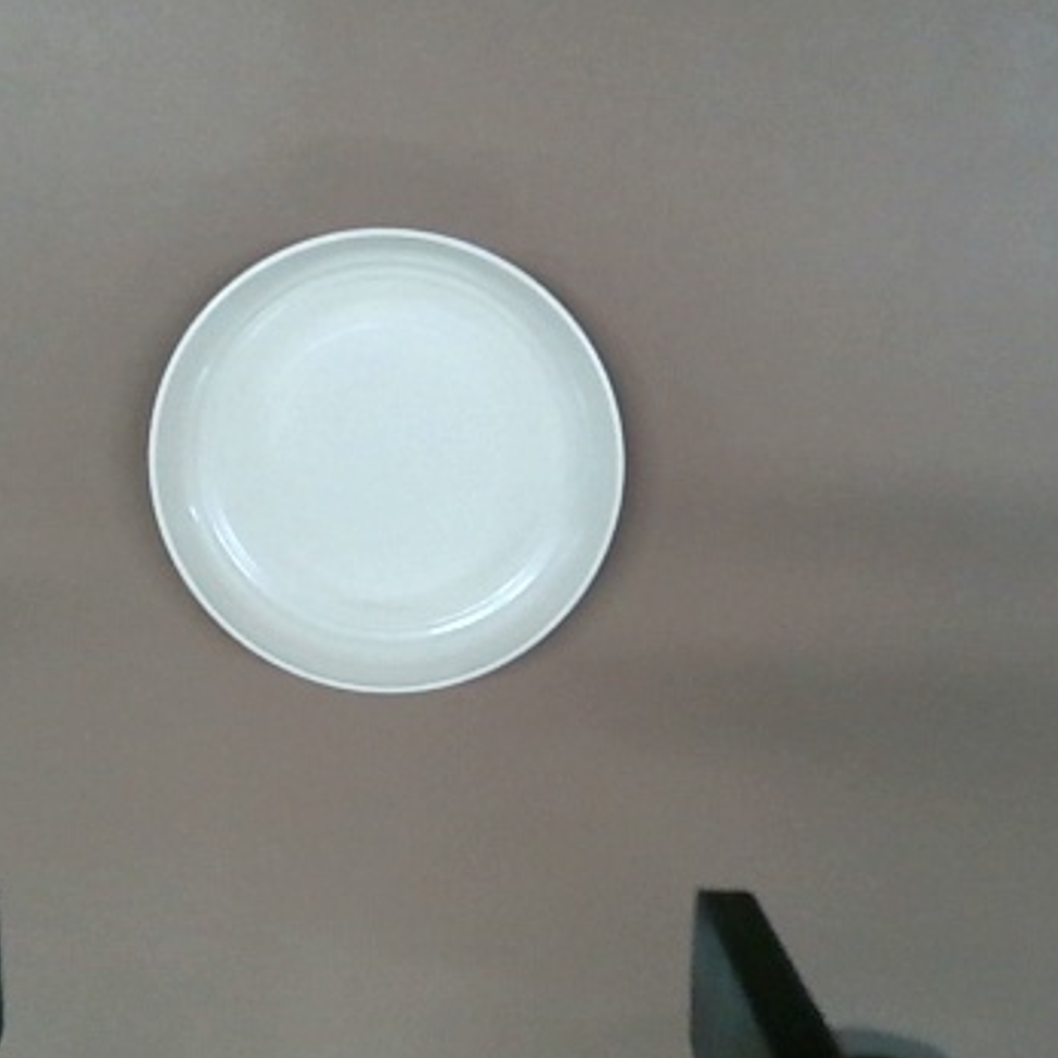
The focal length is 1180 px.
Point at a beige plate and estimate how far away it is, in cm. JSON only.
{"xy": [388, 455], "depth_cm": 51.1}
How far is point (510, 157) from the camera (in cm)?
48.5
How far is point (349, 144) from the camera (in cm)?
48.7
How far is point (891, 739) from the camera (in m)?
0.537
